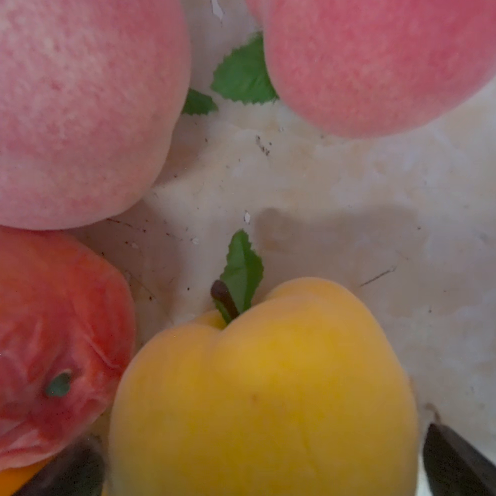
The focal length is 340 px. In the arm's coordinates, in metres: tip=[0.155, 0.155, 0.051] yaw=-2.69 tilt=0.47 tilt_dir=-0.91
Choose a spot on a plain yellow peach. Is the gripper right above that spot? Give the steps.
Plain yellow peach: at (261, 425)
Going straight down, the gripper lands at: (265, 450)
Offset right in the image ≈ 0.001 m
Offset up in the image ≈ 0.017 m
Image right, in the arm's axes = (cos(yaw), sin(yaw)) = (cos(-2.69), sin(-2.69)) = (-0.900, -0.436)
Image up, in the arm's axes = (-sin(yaw), cos(yaw)) = (0.436, -0.900)
Move = offset right · image right + offset up · image up = 0.001 · (-0.900, -0.436) + 0.017 · (0.436, -0.900) = (0.007, -0.016) m
New position = tip + move = (0.155, 0.155) + (0.007, -0.016) = (0.162, 0.139) m
Distance to move = √(0.007² + (-0.016)²) = 0.017 m
Lined up (within 0.02 m)? 0.017 < 0.02, so yes
